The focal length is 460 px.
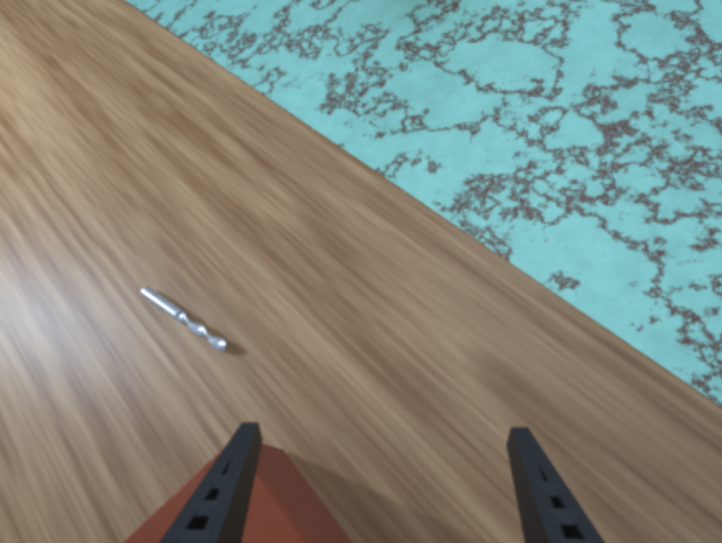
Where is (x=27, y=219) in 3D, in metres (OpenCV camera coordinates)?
(-0.250, -0.037, 0.354)

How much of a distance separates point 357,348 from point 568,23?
168.4cm

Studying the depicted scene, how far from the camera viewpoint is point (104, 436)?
0.831 ft

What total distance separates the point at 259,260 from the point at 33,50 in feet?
1.223

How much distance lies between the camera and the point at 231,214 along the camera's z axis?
1.002 feet

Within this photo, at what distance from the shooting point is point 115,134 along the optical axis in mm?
374

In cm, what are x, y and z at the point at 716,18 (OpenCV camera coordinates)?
(105.0, -74.1, 140.1)

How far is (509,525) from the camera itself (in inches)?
7.32

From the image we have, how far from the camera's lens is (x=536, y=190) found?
4.217ft

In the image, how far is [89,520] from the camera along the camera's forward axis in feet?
0.764

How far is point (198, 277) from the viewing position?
0.947ft

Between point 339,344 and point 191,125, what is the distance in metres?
0.218

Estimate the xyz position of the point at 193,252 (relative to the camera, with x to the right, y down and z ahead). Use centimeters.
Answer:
(-10.7, -1.1, 29.9)

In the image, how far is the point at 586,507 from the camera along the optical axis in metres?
0.182

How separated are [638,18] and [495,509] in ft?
5.751

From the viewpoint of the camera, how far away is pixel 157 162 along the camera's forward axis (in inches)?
13.67
